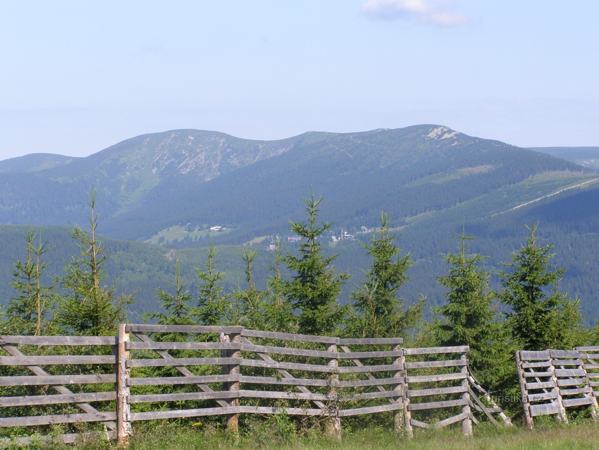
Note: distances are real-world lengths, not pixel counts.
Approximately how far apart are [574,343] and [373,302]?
6417mm

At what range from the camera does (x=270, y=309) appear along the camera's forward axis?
16.5m

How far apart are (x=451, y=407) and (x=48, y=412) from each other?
872 centimetres

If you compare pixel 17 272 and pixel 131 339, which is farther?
pixel 17 272

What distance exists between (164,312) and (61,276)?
4.78 metres

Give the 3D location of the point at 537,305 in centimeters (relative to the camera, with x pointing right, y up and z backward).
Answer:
(698, -237, -1703)

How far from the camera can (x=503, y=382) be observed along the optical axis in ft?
54.3

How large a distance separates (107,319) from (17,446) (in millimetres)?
6331

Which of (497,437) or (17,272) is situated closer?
(497,437)

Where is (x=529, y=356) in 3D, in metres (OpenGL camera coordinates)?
(5.15, -2.94, -13.03)

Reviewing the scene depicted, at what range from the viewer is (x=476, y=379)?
15.6 metres

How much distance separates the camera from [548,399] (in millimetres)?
13344

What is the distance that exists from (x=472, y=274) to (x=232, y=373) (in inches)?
398

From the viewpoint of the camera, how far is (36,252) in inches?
667

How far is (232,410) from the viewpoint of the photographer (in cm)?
935

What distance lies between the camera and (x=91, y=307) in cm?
1334

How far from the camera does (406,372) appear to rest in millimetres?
11672

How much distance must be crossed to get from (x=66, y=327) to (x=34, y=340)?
23.2ft

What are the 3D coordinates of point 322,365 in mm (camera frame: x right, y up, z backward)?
(431, -2602, -10797)

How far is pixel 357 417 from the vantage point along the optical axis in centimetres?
1170

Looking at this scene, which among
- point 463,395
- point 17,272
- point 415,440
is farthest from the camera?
point 17,272

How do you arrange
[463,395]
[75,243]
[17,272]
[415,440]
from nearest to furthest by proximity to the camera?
1. [415,440]
2. [463,395]
3. [75,243]
4. [17,272]

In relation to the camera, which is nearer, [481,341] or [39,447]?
[39,447]
